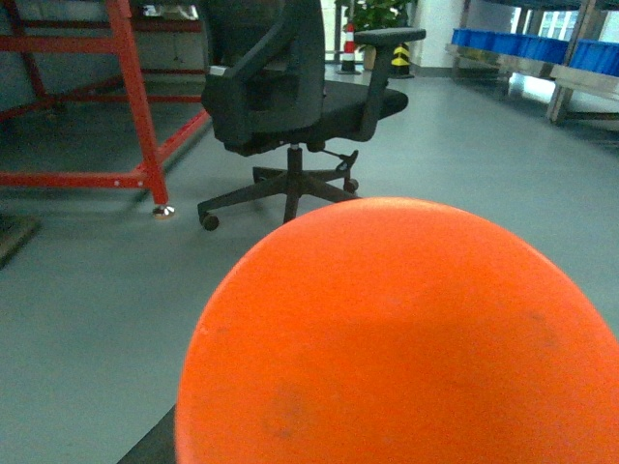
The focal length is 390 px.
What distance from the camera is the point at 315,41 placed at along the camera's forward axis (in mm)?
889

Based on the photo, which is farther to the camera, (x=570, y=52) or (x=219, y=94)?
(x=570, y=52)

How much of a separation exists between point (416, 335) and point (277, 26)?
928 mm

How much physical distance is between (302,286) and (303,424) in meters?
0.03

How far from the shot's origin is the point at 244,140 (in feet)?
3.29

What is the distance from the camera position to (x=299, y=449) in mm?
66

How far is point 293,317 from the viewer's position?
0.08 metres

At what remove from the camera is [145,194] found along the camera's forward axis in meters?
1.53

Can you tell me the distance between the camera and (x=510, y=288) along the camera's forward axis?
81 mm

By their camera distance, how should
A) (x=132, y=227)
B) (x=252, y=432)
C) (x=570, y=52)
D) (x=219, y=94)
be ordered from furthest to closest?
(x=570, y=52)
(x=132, y=227)
(x=219, y=94)
(x=252, y=432)

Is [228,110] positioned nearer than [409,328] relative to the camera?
No

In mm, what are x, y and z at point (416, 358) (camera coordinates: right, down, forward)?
(19, 23, 75)

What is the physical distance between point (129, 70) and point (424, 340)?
4.245ft

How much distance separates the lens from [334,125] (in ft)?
3.25

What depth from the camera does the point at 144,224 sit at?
1.32 m

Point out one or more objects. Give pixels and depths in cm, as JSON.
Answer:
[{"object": "capacitor", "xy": [406, 330], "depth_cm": 7.7}]

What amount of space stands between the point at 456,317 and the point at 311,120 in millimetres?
902

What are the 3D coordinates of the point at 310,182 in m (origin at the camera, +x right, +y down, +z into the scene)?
(-0.015, -0.187, 1.255)
